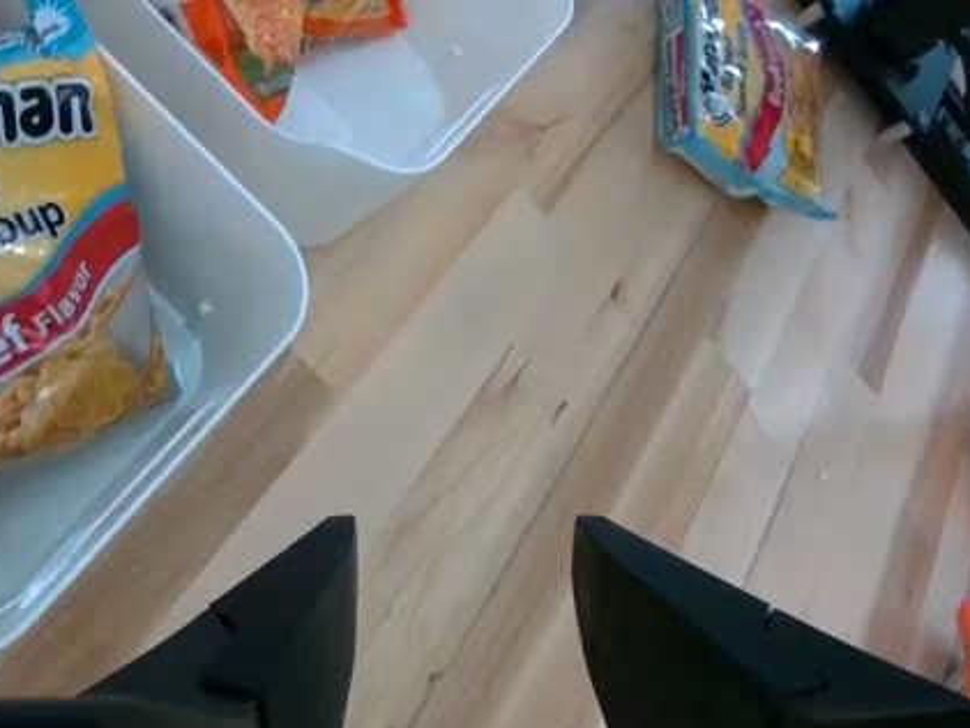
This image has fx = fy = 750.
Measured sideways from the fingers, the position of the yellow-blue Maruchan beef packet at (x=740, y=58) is 0.186 metres right.
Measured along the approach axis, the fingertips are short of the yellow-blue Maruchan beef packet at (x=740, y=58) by 0.374 metres.
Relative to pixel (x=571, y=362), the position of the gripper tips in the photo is lower.
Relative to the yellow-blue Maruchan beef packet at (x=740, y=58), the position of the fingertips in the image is lower.
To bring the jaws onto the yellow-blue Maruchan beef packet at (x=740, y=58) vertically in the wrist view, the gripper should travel 0.106 metres up.
